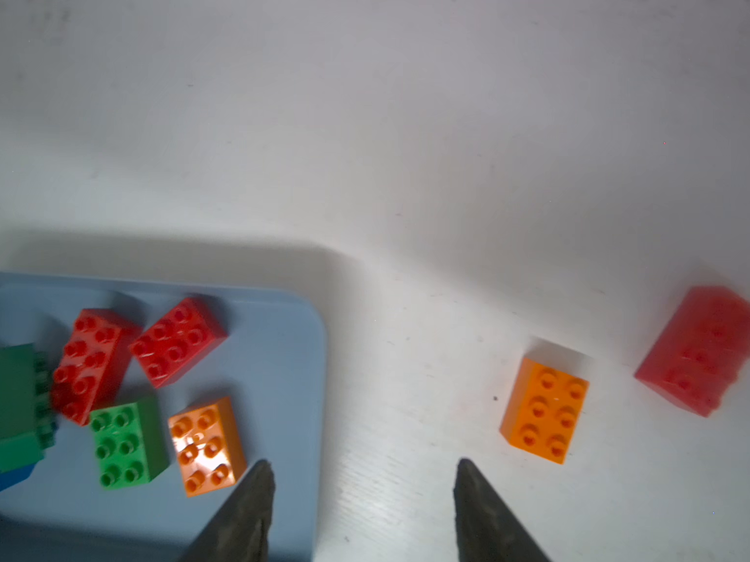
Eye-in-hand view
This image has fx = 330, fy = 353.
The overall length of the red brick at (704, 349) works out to 2.6 in.
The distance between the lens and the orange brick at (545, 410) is 7.4 in.
